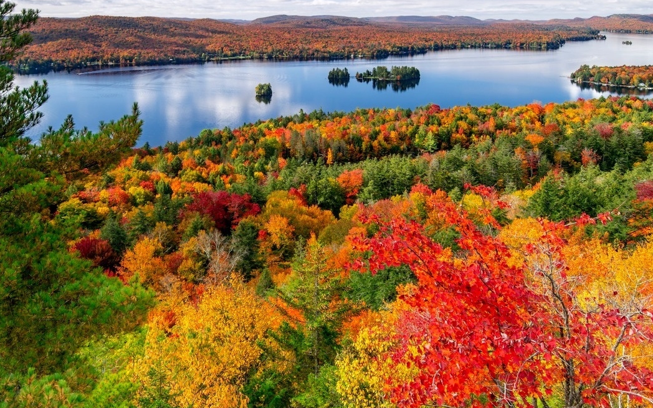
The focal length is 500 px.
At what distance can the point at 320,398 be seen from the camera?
14.3 meters

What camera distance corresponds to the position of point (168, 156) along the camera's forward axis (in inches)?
2391

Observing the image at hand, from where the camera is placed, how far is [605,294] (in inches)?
408

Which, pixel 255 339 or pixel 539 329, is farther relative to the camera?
pixel 255 339

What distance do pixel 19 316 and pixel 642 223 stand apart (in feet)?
109

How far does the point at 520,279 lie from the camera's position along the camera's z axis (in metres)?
5.99

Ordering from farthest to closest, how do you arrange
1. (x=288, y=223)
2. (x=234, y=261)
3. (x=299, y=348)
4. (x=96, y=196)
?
(x=288, y=223) → (x=234, y=261) → (x=299, y=348) → (x=96, y=196)

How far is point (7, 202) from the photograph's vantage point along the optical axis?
7.25 meters

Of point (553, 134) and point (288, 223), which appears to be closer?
point (288, 223)

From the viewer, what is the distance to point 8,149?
658cm

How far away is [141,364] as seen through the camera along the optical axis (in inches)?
528

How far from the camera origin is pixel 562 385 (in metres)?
6.32

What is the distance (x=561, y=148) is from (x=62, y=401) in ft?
214

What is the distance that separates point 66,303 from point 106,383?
1.31 m

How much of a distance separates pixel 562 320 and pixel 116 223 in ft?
116

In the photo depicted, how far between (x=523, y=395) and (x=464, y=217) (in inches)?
90.0

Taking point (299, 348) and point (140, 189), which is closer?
point (299, 348)

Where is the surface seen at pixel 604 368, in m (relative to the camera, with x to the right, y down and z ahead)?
(2.60, 1.52, 5.23)

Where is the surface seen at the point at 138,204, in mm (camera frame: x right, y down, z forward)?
(-17476, -17, 44269)

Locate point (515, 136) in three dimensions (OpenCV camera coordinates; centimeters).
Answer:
(2284, -861, 6349)

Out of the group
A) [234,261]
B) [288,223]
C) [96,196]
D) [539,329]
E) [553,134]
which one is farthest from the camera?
[553,134]

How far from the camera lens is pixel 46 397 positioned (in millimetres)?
5968

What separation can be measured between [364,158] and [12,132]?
213 ft
